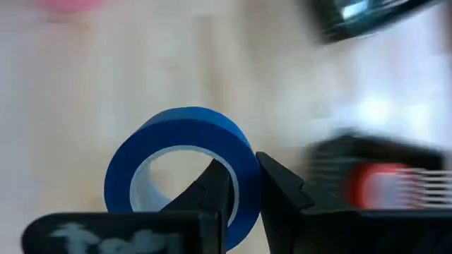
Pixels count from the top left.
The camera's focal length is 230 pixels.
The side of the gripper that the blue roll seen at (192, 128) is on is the left.
